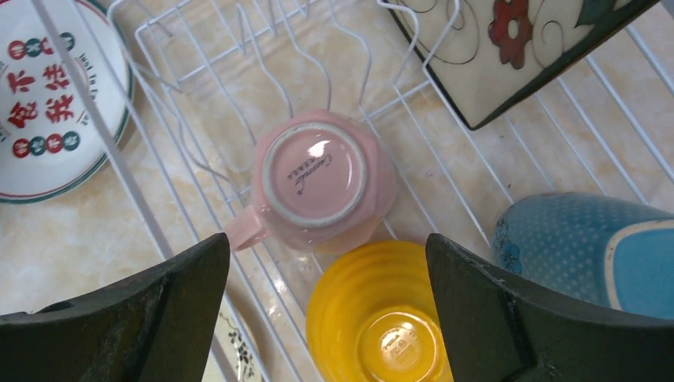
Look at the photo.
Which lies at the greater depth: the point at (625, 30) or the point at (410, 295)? point at (625, 30)
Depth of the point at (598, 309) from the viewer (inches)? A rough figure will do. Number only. 3
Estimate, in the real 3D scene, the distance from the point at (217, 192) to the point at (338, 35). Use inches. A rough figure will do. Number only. 7
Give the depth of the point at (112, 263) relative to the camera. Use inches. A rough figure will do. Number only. 12
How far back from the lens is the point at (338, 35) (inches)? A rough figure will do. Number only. 12
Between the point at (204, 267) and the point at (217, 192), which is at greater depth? point at (217, 192)
